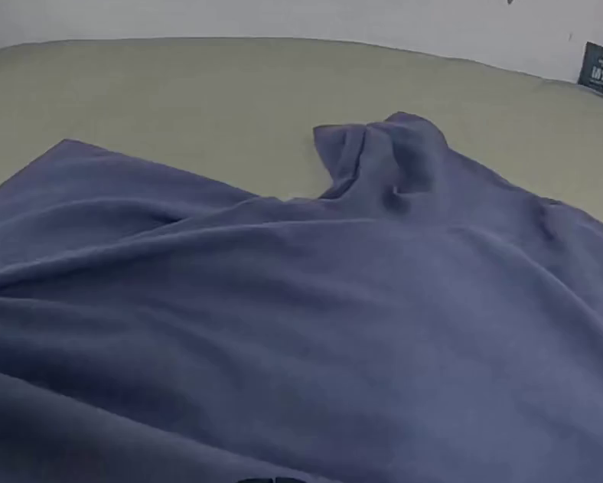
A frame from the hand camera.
Q: What is the range offset of the surface at [281, 190] behind the surface at [7, 234]?
A: 7.0 cm
Q: Which one's nearer, the surface at [226, 307] or the surface at [177, 200]?
A: The surface at [226, 307]
Q: In this picture, how far from the camera is the surface at [407, 334]?
A: 21.9 cm
Q: Along the viewing direction, how far away is the surface at [20, 365]?
A: 18.2 cm
Q: Range to the surface at [67, 376]?
A: 18.3 cm
